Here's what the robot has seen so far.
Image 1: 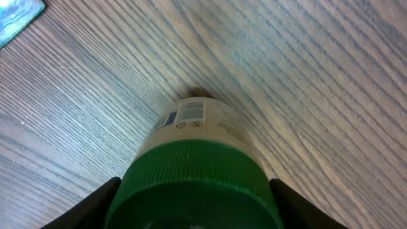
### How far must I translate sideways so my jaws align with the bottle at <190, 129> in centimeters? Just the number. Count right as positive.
-0.5

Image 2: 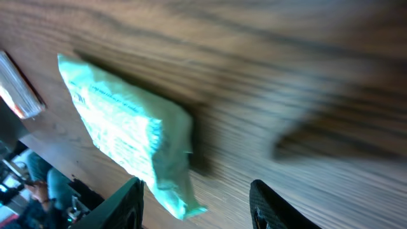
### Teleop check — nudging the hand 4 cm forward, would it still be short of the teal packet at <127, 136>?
no

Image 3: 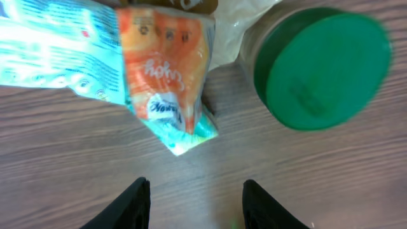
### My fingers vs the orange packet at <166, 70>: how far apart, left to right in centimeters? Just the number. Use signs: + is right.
-2.0

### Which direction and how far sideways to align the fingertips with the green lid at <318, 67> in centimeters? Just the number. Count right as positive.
5.9

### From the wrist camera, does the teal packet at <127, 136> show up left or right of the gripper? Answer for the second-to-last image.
left

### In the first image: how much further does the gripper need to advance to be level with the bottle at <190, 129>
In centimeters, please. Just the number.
0.5

